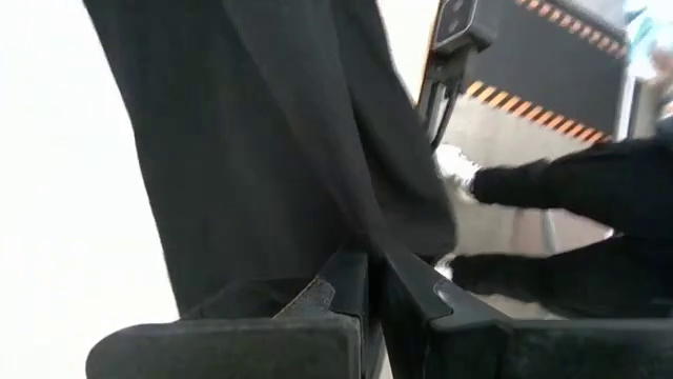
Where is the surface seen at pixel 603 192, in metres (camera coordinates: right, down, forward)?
(0.516, -0.002, 0.660)

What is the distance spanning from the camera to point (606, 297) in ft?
2.129

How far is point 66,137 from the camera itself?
212mm

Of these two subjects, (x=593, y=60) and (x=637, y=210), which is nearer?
(x=637, y=210)

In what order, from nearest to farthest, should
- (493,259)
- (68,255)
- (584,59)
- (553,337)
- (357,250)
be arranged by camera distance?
(553,337) → (357,250) → (68,255) → (493,259) → (584,59)

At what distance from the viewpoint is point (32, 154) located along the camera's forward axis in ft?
0.675

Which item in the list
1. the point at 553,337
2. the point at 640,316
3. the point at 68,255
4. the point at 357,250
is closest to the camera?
the point at 553,337

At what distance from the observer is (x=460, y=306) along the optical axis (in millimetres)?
62

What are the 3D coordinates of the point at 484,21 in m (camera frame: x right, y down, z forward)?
(0.105, -0.124, 0.245)

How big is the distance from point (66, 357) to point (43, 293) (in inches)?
1.71

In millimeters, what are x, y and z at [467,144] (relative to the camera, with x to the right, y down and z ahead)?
(499, -188, 1325)

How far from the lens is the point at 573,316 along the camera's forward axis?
756mm

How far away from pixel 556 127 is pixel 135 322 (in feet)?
5.622

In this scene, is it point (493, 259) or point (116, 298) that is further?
point (493, 259)

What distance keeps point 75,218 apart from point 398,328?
0.229 metres

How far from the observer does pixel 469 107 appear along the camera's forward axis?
1341 mm

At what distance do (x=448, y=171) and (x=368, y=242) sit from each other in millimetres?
1236

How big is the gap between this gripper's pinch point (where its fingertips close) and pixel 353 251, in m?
0.019

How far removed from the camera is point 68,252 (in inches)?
8.42

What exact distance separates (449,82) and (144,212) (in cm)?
25.0

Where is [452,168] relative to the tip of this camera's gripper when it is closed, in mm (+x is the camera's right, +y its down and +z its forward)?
(408, -107, 1148)

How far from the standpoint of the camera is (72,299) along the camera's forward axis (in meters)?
0.214

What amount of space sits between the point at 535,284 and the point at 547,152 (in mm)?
861

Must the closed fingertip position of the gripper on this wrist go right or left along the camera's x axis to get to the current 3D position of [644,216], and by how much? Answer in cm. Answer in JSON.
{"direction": "right", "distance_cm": 52.6}

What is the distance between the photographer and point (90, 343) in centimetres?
21.8

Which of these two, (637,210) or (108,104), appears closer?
(108,104)

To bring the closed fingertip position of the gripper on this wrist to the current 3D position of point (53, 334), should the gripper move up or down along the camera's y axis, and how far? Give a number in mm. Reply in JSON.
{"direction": "down", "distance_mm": 69}
